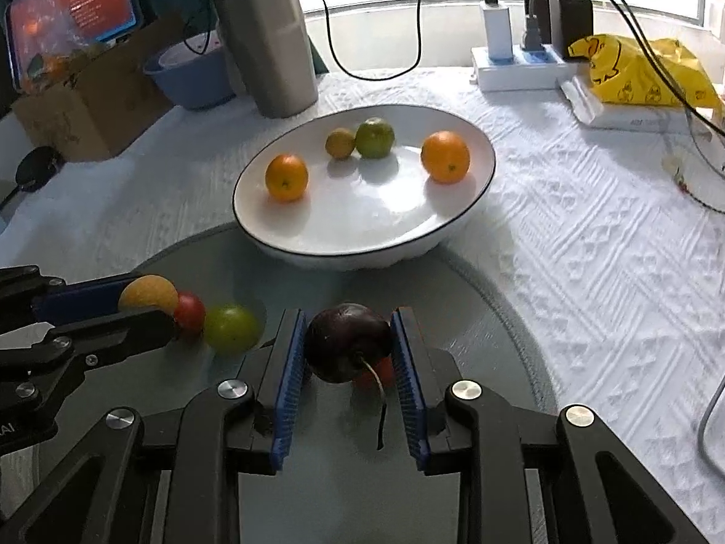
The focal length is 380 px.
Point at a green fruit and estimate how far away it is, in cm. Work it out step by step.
Location: (374, 136)
Opposite edges: (375, 117), (375, 159)
Apparent size = 159 - 117 = 42 px
Actual size: about 3.2 cm
Depth = focal length * actual size / apparent size = 380 * 3.2 / 42 = 29.0 cm
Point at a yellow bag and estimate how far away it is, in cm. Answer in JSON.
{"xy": [623, 78], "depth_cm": 23.1}
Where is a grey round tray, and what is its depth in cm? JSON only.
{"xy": [350, 531], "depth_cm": 11.5}
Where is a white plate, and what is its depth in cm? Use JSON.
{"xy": [360, 214], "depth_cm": 25.0}
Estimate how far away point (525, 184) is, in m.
0.242
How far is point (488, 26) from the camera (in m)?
0.333
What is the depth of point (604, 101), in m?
0.257
